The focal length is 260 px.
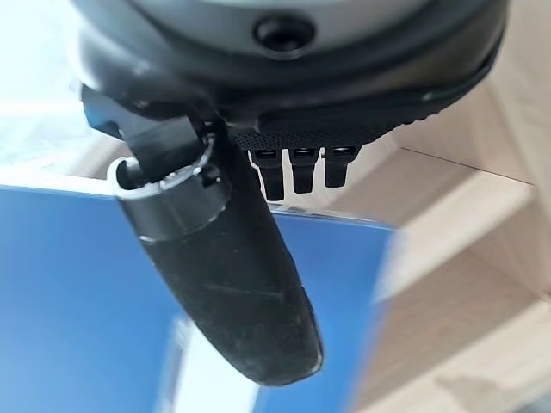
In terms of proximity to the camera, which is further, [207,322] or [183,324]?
[183,324]

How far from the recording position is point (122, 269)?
4.79 inches

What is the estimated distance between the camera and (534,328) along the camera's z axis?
0.450 metres

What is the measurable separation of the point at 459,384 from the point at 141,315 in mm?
553

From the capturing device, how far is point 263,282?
0.063 m

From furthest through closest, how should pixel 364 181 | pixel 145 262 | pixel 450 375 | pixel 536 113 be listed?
pixel 364 181
pixel 450 375
pixel 536 113
pixel 145 262

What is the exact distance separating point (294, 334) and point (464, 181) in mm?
417

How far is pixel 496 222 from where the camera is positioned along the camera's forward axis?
318 millimetres

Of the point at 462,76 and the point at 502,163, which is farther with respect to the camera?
the point at 502,163

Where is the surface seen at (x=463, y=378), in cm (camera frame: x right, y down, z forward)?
(32.5, 28.2, 44.6)

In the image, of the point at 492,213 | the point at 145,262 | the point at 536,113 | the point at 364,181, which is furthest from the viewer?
the point at 364,181

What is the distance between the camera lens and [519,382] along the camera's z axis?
450 mm

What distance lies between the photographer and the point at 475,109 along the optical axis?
300 millimetres

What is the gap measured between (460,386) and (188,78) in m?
0.609

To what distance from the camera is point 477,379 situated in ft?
1.463

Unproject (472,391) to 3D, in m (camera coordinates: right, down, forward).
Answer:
(0.340, 0.304, 0.444)

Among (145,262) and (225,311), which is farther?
(145,262)

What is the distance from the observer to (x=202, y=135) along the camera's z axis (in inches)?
2.23

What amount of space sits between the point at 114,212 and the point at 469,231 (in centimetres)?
37.7

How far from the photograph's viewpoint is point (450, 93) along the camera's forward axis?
0.193 ft

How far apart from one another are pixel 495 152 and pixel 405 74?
374 mm

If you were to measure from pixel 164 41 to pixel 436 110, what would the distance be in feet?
0.201

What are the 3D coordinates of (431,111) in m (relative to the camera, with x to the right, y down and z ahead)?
(0.038, -0.025, 0.063)
